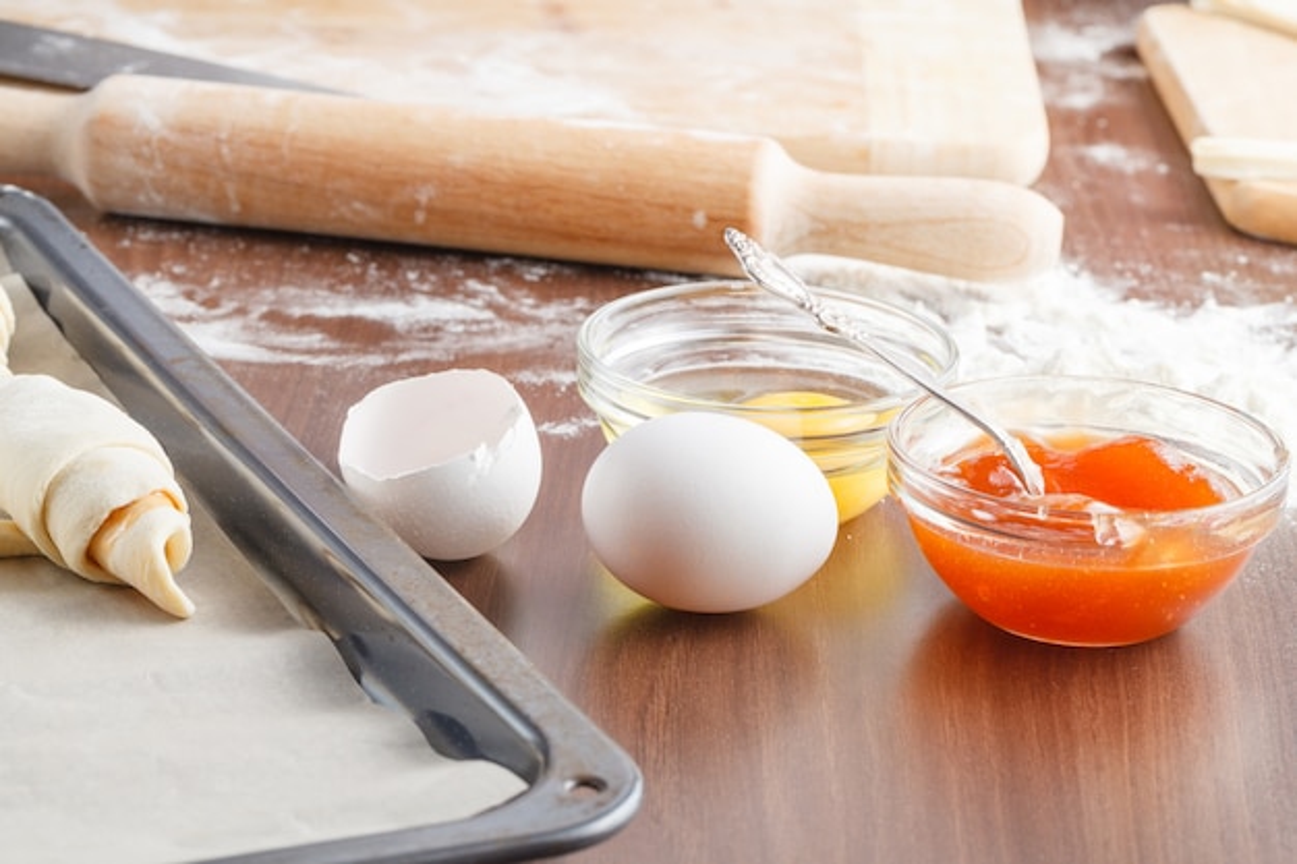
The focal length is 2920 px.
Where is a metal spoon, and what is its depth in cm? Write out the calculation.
Position in the image: (850, 332)
Edges: (726, 237), (1041, 477)
Apparent size = sqrt((1041 - 726)^2 + (477 - 237)^2) = 396 px
Real size ≈ 9.6 cm
Distance = focal length * real size / apparent size = 2920 * 9.6 / 396 = 70.8 cm
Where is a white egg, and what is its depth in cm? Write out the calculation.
Position in the image: (707, 512)
Edges: (583, 496), (836, 529)
Apparent size = sqrt((836 - 583)^2 + (529 - 496)^2) = 255 px
Real size ≈ 5.7 cm
Distance = focal length * real size / apparent size = 2920 * 5.7 / 255 = 65.3 cm
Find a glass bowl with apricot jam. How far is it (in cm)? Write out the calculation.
Position in the image: (1092, 510)
Edges: (898, 498), (1283, 506)
Apparent size = sqrt((1283 - 898)^2 + (506 - 498)^2) = 385 px
Real size ≈ 8.6 cm
Distance = focal length * real size / apparent size = 2920 * 8.6 / 385 = 65.2 cm
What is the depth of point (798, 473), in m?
0.655
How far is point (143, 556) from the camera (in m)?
0.626
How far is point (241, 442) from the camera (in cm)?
67.0
